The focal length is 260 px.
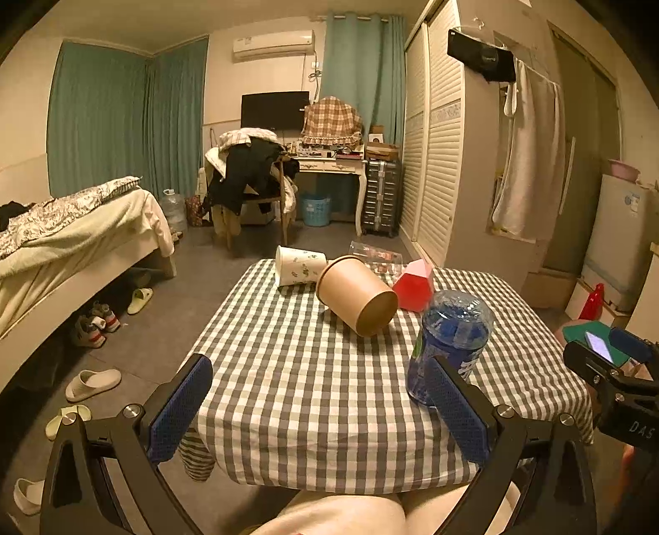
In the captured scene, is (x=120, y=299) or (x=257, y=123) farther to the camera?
(x=257, y=123)

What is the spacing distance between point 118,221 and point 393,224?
6.874 feet

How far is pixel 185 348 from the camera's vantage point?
90.7 cm

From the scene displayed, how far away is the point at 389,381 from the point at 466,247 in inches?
44.79

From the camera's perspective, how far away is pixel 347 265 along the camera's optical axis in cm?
34.3

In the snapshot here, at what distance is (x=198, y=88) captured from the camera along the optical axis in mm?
2202

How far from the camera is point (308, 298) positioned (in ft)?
1.337

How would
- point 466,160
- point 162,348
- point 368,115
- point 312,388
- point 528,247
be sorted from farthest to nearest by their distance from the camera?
1. point 368,115
2. point 528,247
3. point 466,160
4. point 162,348
5. point 312,388

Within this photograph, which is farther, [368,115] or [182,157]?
[182,157]

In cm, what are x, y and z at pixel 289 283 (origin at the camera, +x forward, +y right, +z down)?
(41.6, -6.5, 2.5)

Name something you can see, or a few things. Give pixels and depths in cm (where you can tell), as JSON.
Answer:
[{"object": "clear glass", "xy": [376, 257]}, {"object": "wardrobe", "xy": [436, 164], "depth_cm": 147.6}, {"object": "bed", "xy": [68, 243]}, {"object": "blue clear cup", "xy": [449, 342]}, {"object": "white printed cup", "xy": [300, 265], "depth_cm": 41.5}, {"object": "checked table", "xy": [311, 398], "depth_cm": 23.3}]

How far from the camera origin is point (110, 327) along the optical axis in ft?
2.899

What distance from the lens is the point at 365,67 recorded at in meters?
2.005

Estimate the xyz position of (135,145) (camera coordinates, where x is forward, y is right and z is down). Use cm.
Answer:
(227.5, -237.1, -157.6)

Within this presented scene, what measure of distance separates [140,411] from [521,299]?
0.590 m

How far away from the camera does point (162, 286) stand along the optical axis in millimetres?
1339

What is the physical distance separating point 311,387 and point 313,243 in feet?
6.152

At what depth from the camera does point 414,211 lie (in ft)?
6.406
